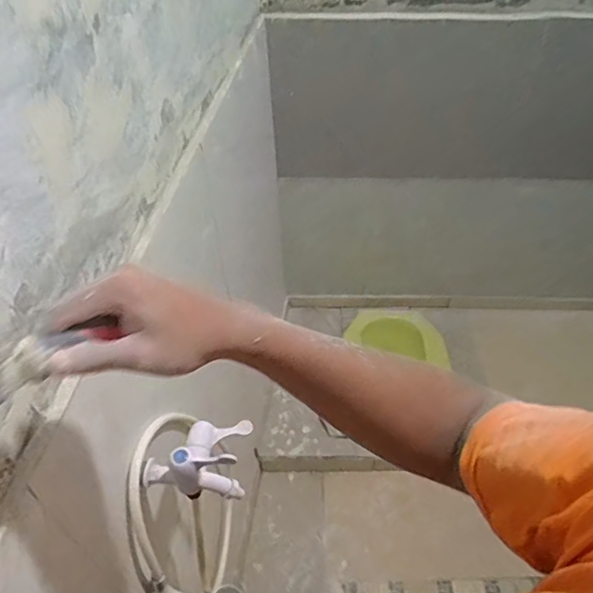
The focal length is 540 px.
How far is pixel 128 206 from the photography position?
0.674m

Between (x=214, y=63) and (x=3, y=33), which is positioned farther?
(x=214, y=63)

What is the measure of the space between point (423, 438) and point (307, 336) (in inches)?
5.22

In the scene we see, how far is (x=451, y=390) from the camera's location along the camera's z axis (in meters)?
0.453

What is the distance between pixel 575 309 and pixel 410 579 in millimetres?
1164

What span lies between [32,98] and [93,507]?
1.415ft

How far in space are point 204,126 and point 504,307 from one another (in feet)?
5.133

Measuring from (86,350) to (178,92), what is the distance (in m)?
0.567

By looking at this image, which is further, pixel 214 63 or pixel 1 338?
pixel 214 63

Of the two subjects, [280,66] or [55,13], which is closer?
[55,13]

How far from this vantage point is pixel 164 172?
786 millimetres

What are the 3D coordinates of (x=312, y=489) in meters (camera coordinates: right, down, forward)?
(0.050, 0.586, 1.637)

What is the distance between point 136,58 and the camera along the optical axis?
673 mm

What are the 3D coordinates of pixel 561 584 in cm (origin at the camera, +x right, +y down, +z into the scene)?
(13.1, 14.3, 26.3)

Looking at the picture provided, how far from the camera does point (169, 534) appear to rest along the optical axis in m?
0.901

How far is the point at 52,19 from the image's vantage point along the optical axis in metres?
0.503

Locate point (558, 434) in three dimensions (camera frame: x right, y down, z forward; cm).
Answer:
(16.6, 8.7, 33.7)

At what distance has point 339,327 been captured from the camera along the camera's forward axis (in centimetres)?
200.0

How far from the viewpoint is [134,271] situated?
0.404 metres

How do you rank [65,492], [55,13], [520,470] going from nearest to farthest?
[520,470] → [55,13] → [65,492]

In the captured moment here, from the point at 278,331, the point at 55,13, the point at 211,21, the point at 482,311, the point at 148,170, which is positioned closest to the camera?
the point at 278,331

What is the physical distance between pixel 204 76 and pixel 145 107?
264mm

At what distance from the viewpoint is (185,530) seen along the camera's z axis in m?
0.941
